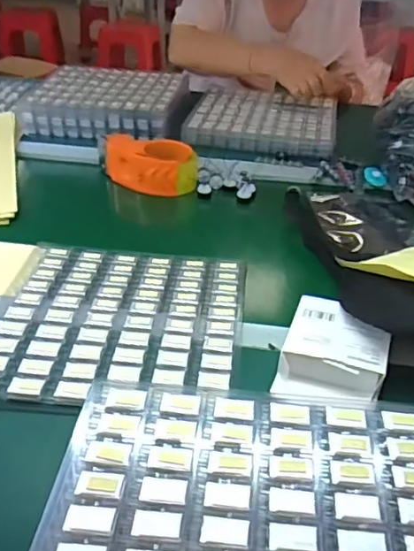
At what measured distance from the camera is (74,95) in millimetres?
1085

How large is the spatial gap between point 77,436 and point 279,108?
0.874 m

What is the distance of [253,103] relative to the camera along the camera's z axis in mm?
1146

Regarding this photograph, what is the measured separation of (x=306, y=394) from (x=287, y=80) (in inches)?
33.62

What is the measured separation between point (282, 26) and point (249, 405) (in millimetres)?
1128

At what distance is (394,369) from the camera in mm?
626

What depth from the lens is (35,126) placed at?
1.049 m

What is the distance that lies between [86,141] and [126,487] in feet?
2.544

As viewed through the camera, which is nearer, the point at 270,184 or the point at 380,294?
the point at 380,294

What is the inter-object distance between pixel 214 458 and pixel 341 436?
0.096 metres

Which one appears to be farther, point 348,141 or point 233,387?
point 348,141

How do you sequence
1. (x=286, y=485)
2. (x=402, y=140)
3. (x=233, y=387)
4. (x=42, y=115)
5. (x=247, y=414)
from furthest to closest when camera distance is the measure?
(x=42, y=115) → (x=402, y=140) → (x=233, y=387) → (x=247, y=414) → (x=286, y=485)

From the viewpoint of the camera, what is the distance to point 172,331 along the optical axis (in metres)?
0.594

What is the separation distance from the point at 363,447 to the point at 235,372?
0.553 feet

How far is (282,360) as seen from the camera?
1.803 ft

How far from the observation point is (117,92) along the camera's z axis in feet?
3.670

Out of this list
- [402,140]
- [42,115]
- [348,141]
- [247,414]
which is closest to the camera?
[247,414]

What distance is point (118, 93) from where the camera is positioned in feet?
3.654

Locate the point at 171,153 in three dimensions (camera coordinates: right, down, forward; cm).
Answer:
(-5.4, -18.6, 89.4)

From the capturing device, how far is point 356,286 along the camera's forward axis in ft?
2.129

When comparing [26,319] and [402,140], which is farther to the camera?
[402,140]

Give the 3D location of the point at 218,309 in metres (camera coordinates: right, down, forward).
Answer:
(0.012, 0.038, 0.629)

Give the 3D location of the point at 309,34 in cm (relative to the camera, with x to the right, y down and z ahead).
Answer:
(23.8, -55.7, 136.3)
